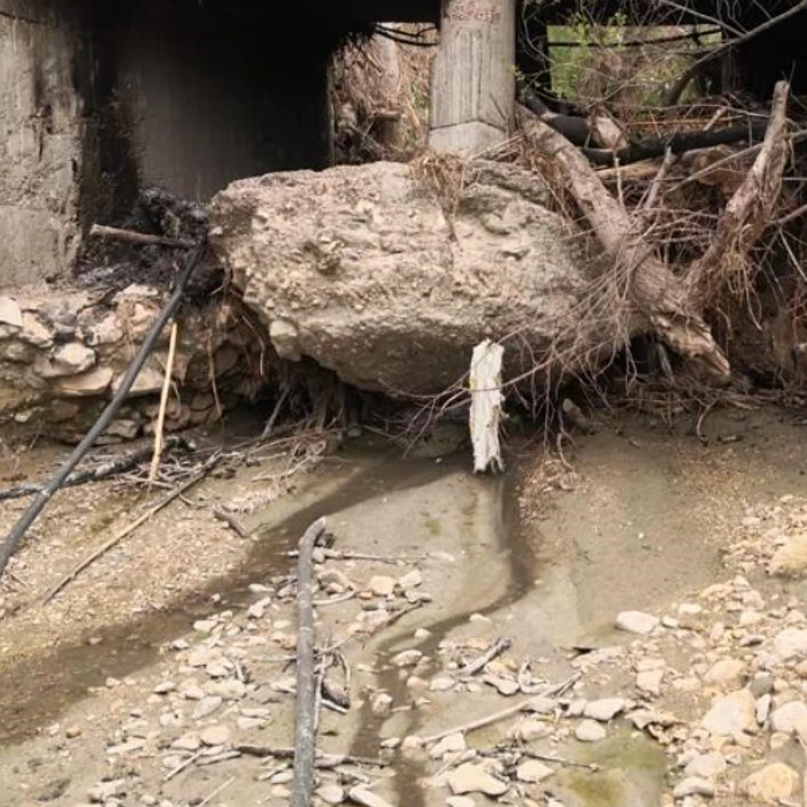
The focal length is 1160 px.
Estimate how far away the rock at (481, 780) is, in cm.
324.2
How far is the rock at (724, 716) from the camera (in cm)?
340.4
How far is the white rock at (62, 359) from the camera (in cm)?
546.1
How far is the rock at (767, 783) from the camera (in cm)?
309.4
